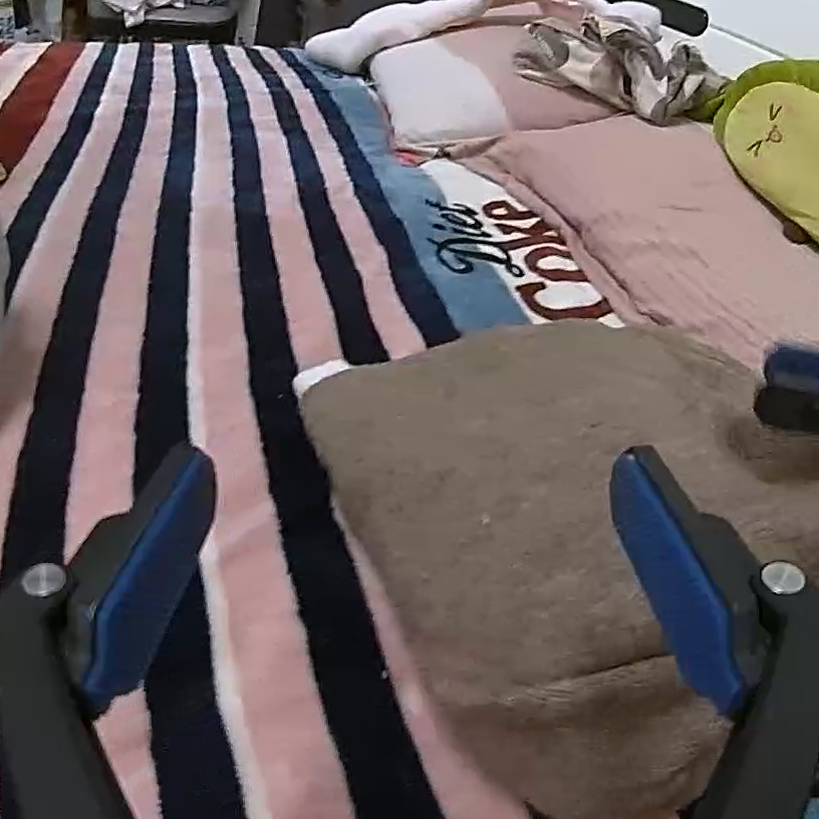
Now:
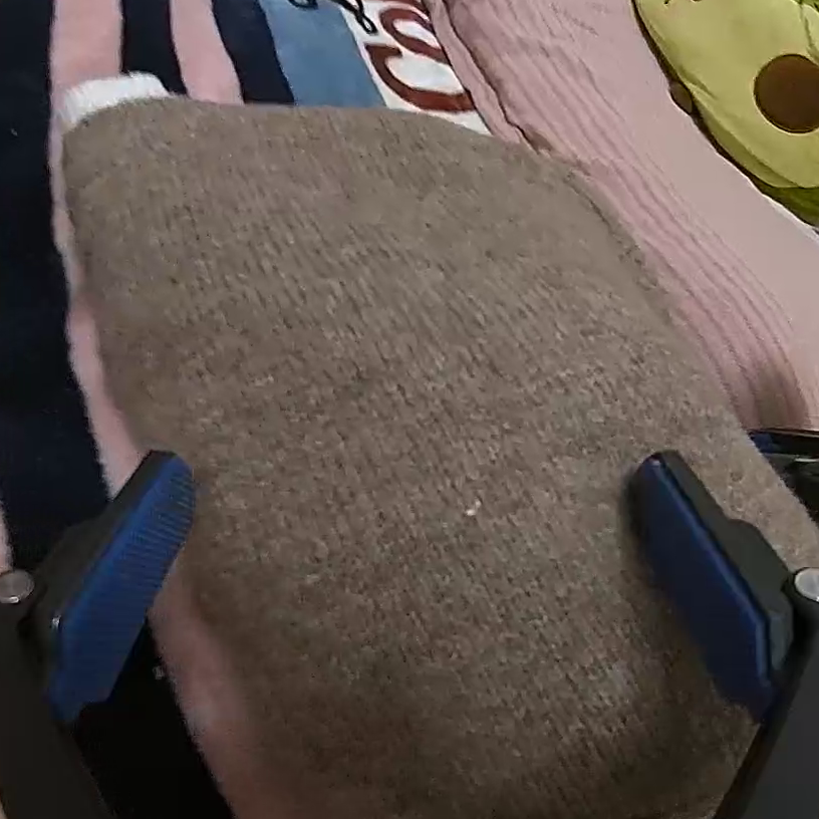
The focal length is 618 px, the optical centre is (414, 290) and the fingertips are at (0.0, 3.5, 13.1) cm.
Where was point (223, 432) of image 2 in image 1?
[404, 538]
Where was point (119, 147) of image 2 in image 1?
[328, 399]
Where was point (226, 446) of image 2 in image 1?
[405, 545]
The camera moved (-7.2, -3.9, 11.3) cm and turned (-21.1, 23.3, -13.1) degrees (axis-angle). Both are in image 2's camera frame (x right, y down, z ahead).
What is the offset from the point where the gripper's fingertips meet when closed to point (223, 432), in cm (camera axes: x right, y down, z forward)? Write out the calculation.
Match in image 1: (404, 538)
Lens distortion: too large to triangulate
Estimated depth ≈ 12.0 cm
Right of the camera ≈ -3.9 cm
Down from the camera ≈ 2.9 cm
From the fingertips = (right, down, depth) − fingertips = (-3.9, 2.9, 12.0) − (0.0, 3.5, 13.1) = (-3.9, -0.6, -1.1) cm
Would the fingertips close on that exact spot? maybe
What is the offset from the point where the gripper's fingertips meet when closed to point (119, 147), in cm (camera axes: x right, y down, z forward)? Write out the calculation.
Match in image 1: (328, 399)
Lens distortion: too large to triangulate
Estimated depth ≈ 16.2 cm
Right of the camera ≈ -8.6 cm
Down from the camera ≈ -4.2 cm
From the fingertips = (right, down, depth) − fingertips = (-8.6, -4.2, 16.2) − (0.0, 3.5, 13.1) = (-8.6, -7.7, 3.1) cm
Would the fingertips close on that exact spot? no
